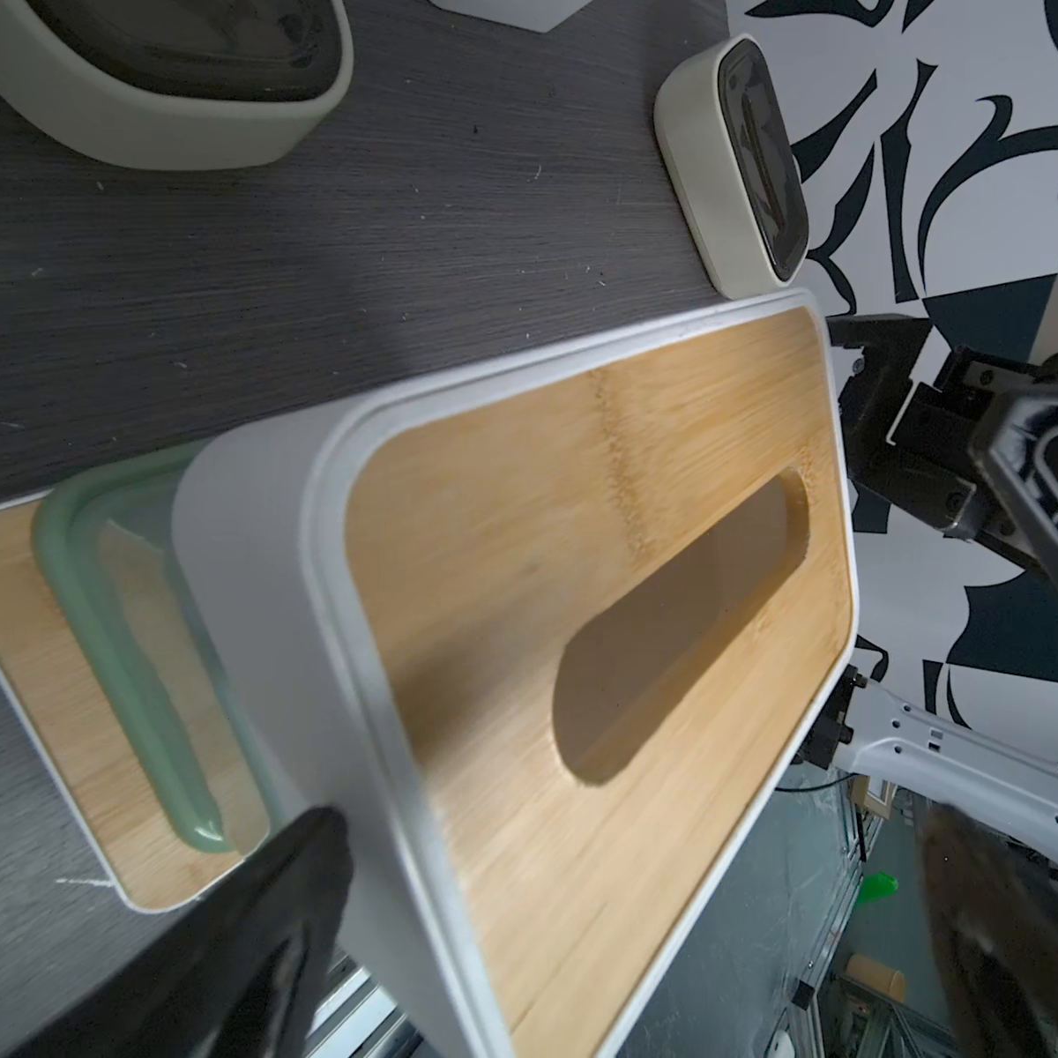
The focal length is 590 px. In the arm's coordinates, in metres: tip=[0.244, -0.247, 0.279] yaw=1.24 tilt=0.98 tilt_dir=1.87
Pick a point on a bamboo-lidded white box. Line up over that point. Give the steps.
Bamboo-lidded white box: pixel (517, 563)
Going straight down, the gripper lands at: (553, 815)
Error right in the picture ≈ -0.011 m
Error up in the picture ≈ 0.043 m
Picture right, in the arm's axes = (cos(yaw), sin(yaw)) = (cos(1.24), sin(1.24)) = (0.325, 0.946)
Picture up, in the arm's axes = (-sin(yaw), cos(yaw)) = (-0.946, 0.325)
Move = error right * picture right + error up * picture up = -0.011 * (0.325, 0.946) + 0.043 * (-0.946, 0.325) = (-0.044, 0.004) m
Goal = tip + move = (0.244, -0.247) + (-0.044, 0.004) = (0.200, -0.243) m
Distance to move = sqrt((-0.044)^2 + 0.004^2) = 0.044 m
Lined up before moving (within 0.02 m)? 0.044 >= 0.02, so no
